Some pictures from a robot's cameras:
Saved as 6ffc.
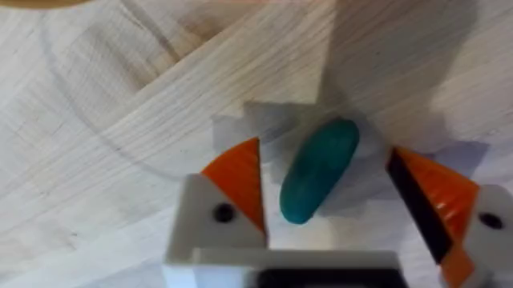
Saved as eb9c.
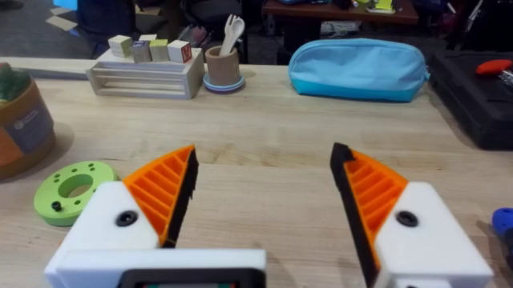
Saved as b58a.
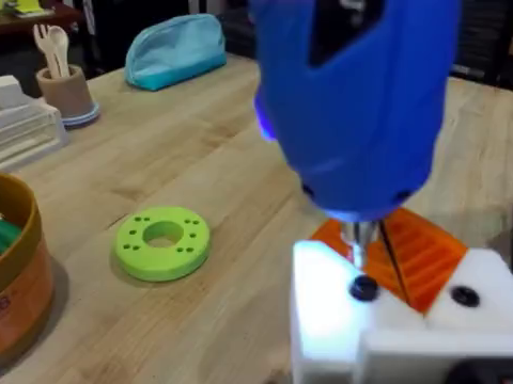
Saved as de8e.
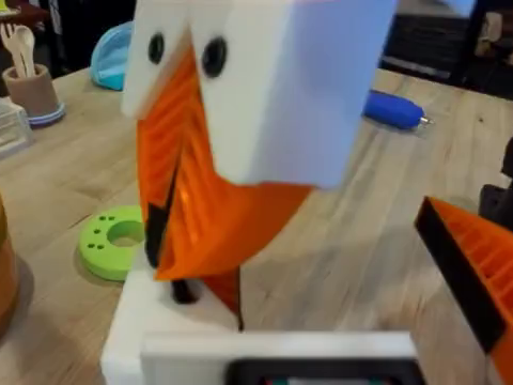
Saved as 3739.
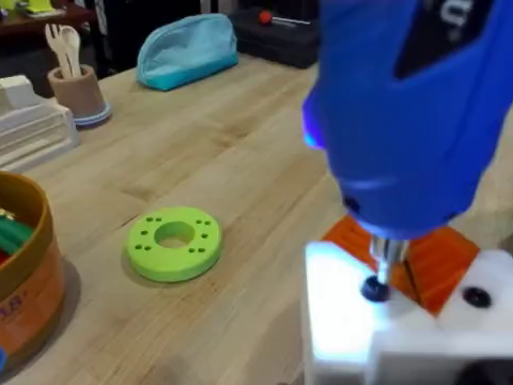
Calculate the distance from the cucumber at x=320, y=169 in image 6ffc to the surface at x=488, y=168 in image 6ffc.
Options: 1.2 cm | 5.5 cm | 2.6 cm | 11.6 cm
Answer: 11.6 cm
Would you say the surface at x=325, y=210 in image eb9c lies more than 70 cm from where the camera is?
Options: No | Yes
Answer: No
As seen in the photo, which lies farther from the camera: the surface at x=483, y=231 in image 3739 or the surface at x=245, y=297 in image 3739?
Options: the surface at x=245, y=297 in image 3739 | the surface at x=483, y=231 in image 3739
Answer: the surface at x=483, y=231 in image 3739
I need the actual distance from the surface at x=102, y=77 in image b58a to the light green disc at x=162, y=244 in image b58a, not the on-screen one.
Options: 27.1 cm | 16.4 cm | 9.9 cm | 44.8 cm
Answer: 44.8 cm
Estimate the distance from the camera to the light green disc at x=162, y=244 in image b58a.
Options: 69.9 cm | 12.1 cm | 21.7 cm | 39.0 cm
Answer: 39.0 cm
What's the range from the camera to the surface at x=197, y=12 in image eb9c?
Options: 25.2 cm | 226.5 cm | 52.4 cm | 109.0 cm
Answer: 226.5 cm
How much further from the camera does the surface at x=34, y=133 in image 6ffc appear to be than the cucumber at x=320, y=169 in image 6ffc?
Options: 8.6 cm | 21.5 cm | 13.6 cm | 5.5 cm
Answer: 5.5 cm
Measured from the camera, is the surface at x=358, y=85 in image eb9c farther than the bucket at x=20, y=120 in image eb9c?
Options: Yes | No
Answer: Yes
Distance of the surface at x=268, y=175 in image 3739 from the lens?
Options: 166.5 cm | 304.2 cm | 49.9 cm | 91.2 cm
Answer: 49.9 cm
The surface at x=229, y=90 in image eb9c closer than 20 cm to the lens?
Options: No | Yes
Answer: No
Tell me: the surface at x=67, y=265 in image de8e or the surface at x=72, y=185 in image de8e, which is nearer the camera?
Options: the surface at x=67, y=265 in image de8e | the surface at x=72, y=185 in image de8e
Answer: the surface at x=67, y=265 in image de8e
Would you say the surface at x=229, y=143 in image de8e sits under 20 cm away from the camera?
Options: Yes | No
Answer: Yes
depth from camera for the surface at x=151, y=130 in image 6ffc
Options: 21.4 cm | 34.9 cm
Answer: 21.4 cm
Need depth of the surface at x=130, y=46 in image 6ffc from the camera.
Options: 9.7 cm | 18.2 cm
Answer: 18.2 cm
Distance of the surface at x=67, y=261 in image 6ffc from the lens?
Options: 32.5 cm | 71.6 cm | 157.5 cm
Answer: 32.5 cm
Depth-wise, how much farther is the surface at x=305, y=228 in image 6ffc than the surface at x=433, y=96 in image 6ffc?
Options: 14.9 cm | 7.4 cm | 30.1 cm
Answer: 7.4 cm
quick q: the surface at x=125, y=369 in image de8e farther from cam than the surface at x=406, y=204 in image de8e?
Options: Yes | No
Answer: No
